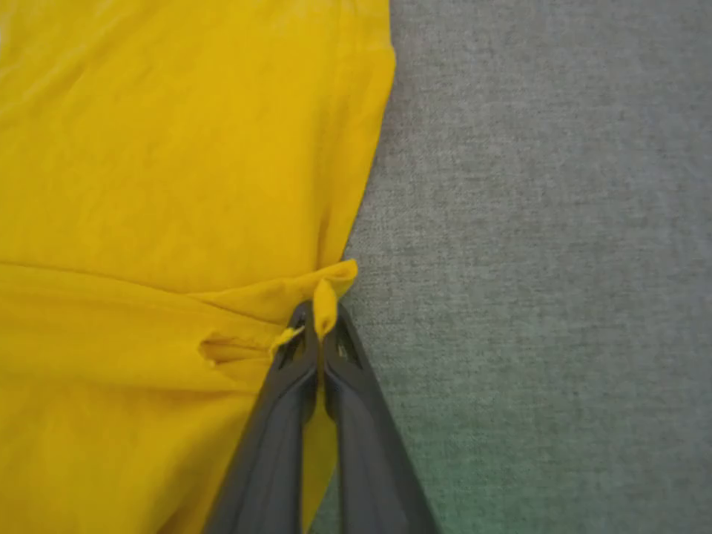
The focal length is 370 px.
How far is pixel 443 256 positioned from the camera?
110 mm

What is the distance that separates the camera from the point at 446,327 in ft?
0.348

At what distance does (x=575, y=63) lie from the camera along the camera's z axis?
13.0 centimetres

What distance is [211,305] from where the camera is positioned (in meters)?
0.097

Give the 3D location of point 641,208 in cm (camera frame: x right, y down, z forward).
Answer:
(8.7, -1.8, 11.7)

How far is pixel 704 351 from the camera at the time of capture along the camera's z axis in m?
0.109

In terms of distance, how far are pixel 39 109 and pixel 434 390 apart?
0.504ft

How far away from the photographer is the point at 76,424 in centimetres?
9.2

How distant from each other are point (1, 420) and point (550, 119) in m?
0.189

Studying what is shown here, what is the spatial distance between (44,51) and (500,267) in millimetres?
171

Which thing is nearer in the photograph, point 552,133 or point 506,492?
point 506,492

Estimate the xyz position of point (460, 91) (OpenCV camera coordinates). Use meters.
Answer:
(0.034, -0.058, 0.125)

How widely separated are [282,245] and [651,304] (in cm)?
10.7

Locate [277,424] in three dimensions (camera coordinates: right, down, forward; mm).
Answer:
(-14, 28, 64)

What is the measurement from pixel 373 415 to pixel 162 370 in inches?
2.35

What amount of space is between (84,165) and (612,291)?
0.163 m

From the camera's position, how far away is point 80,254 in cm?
10.0

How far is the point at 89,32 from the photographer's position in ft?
0.387

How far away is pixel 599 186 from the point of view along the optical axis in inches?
4.65

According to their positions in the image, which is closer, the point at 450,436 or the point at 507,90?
the point at 450,436

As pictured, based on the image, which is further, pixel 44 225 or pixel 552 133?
pixel 552 133
